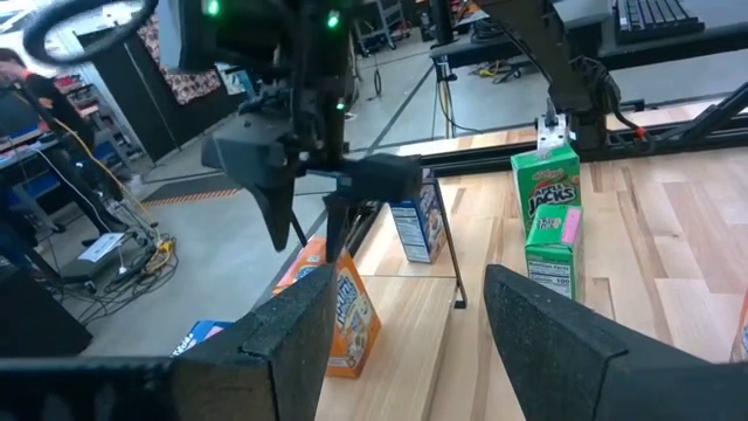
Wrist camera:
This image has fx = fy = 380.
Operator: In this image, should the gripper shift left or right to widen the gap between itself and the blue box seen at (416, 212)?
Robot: Left
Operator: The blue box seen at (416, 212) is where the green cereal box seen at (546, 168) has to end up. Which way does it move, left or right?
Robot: Left
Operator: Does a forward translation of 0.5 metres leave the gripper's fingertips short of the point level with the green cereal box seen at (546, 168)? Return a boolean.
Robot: False
